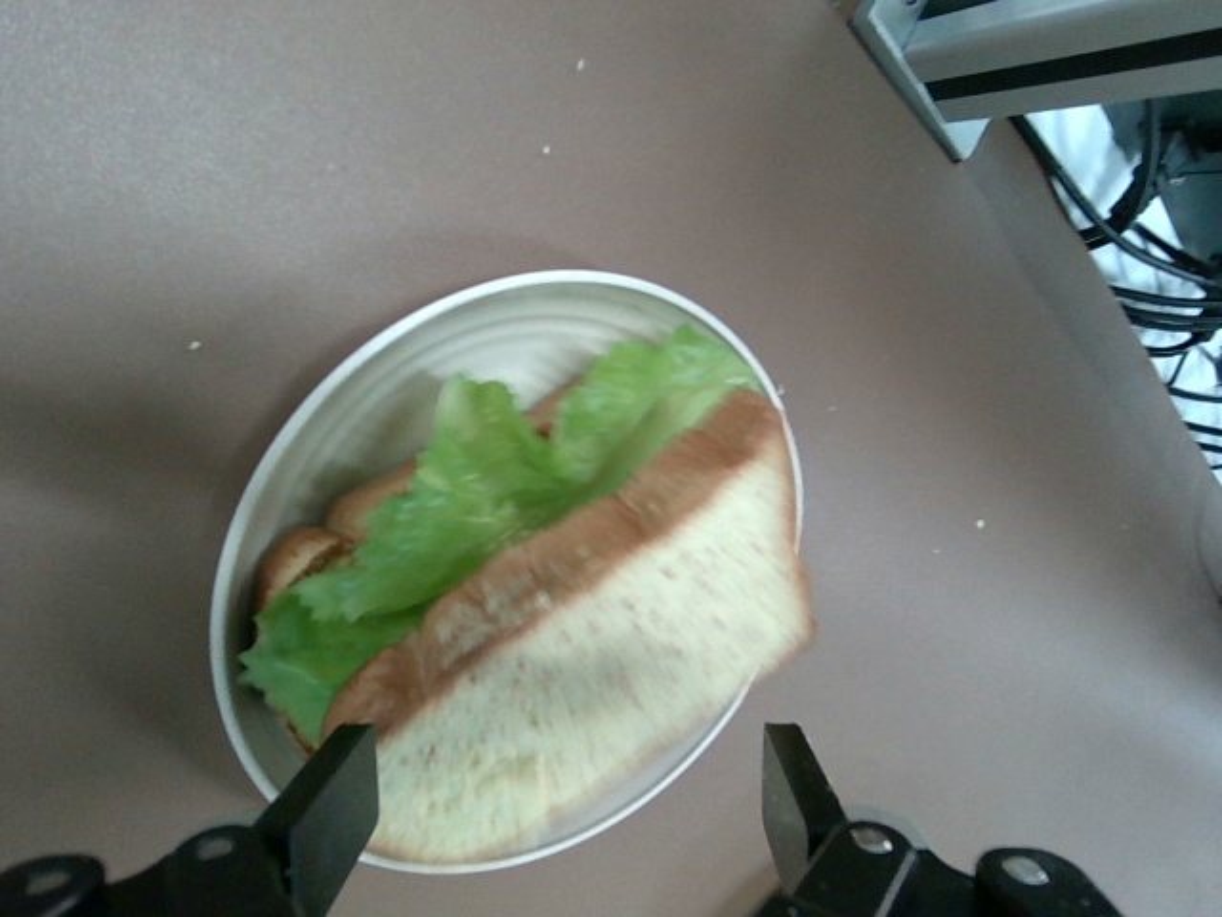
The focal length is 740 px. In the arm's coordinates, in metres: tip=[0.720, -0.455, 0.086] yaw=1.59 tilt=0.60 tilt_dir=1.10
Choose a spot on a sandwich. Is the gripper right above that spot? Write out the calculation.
Sandwich: pixel (566, 583)
Spot straight below the gripper: (528, 693)
Error right in the image ≈ 0.012 m
Error up in the image ≈ 0.026 m
Image right, in the arm's axes = (cos(yaw), sin(yaw)) = (cos(1.59), sin(1.59)) = (-0.019, 1.000)
Image up, in the arm's axes = (-sin(yaw), cos(yaw)) = (-1.000, -0.019)
Move = error right * image right + error up * image up = 0.012 * (-0.019, 1.000) + 0.026 * (-1.000, -0.019) = (-0.026, 0.012) m
New position = tip + move = (0.720, -0.455) + (-0.026, 0.012) = (0.694, -0.443) m
Length of the move = sqrt((-0.026)^2 + 0.012^2) = 0.029 m
Lined up (within 0.02 m)? 0.029 >= 0.02, so no
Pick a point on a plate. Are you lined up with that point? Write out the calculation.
Plate: pixel (527, 333)
Spot straight below the gripper: (528, 693)
Error right in the image ≈ 0.033 m
Error up in the image ≈ 0.075 m
Image right, in the arm's axes = (cos(yaw), sin(yaw)) = (cos(1.59), sin(1.59)) = (-0.019, 1.000)
Image up, in the arm's axes = (-sin(yaw), cos(yaw)) = (-1.000, -0.019)
Move = error right * image right + error up * image up = 0.033 * (-0.019, 1.000) + 0.075 * (-1.000, -0.019) = (-0.076, 0.032) m
New position = tip + move = (0.720, -0.455) + (-0.076, 0.032) = (0.644, -0.423) m
Length of the move = sqrt((-0.076)^2 + 0.032^2) = 0.082 m
Lined up (within 0.02 m)? 0.082 >= 0.02, so no
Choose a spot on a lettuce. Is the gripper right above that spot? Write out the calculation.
Lettuce: pixel (493, 482)
Spot straight below the gripper: (528, 693)
Error right in the image ≈ 0.007 m (as if seen from straight overhead; perspective puts the point's pixel left of the landing spot)
Error up in the image ≈ 0.045 m
Image right, in the arm's axes = (cos(yaw), sin(yaw)) = (cos(1.59), sin(1.59)) = (-0.019, 1.000)
Image up, in the arm's axes = (-sin(yaw), cos(yaw)) = (-1.000, -0.019)
Move = error right * image right + error up * image up = 0.007 * (-0.019, 1.000) + 0.045 * (-1.000, -0.019) = (-0.045, 0.006) m
New position = tip + move = (0.720, -0.455) + (-0.045, 0.006) = (0.675, -0.449) m
Length of the move = sqrt((-0.045)^2 + 0.006^2) = 0.045 m
Lined up (within 0.02 m)? 0.045 >= 0.02, so no
